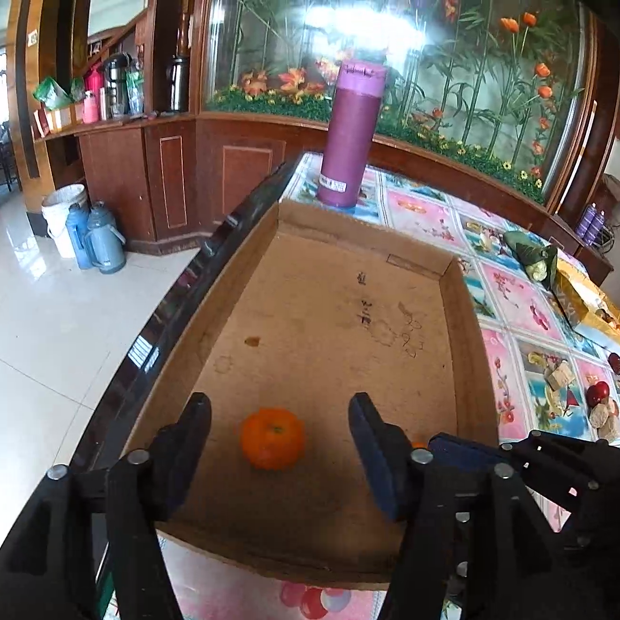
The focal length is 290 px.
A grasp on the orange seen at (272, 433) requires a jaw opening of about 3.3 centimeters.
